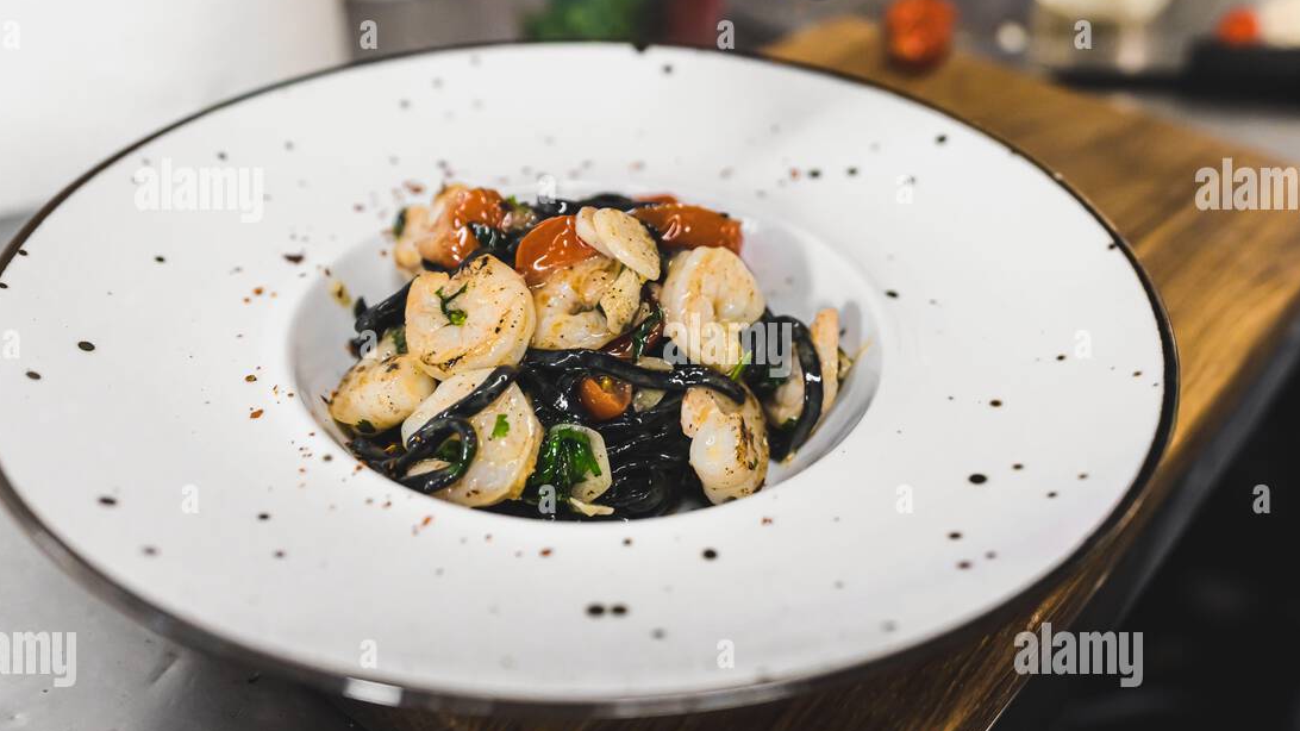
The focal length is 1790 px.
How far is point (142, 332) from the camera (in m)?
0.425
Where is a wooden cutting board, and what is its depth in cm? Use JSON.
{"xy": [949, 693], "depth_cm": 40.6}
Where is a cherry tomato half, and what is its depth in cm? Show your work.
Position in the image: (692, 226)
Endpoints: (636, 213), (742, 237)
Span in pixels = √((742 - 636)² + (237 - 213)²) = 109 px
Real span ≈ 3.0 cm
Distance from the camera = focal length × real span / span in pixels = 1790 × 3.0 / 109 = 49.3 cm
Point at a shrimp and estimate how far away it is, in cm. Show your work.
Position in the image: (491, 438)
Endpoints: (454, 374), (511, 498)
Span in pixels = √((511 - 454)² + (498 - 374)²) = 136 px
Real span ≈ 3.3 cm
Distance from the camera = focal length × real span / span in pixels = 1790 × 3.3 / 136 = 43.4 cm
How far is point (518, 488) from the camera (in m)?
0.435
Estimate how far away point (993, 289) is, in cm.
46.8
